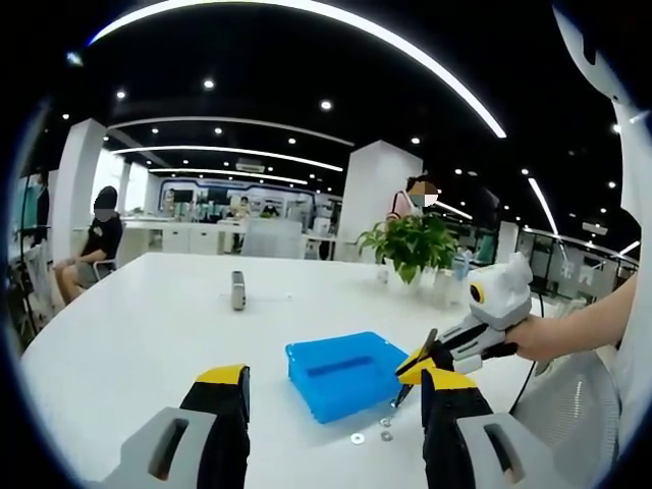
**Question:** I'd like the distance from the camera to the spot at pixel (197, 144). (Unit: cm)
**Answer:** It's about 358.7 cm away.

**Question:** I'd like the distance from the camera to the spot at pixel (383, 178). (Unit: cm)
**Answer:** It's about 314.1 cm away.

**Question:** I'd like the distance from the camera to the spot at pixel (340, 402). (Unit: cm)
**Answer:** It's about 20.8 cm away.

**Question:** I'd like the distance from the camera to the spot at pixel (503, 327). (Unit: cm)
**Answer:** It's about 17.2 cm away.

**Question:** I'd like the distance from the camera to the spot at pixel (380, 347). (Unit: cm)
**Answer:** It's about 35.0 cm away.

**Question:** I'd like the distance from the camera to the spot at pixel (500, 281). (Unit: cm)
**Answer:** It's about 18.1 cm away.

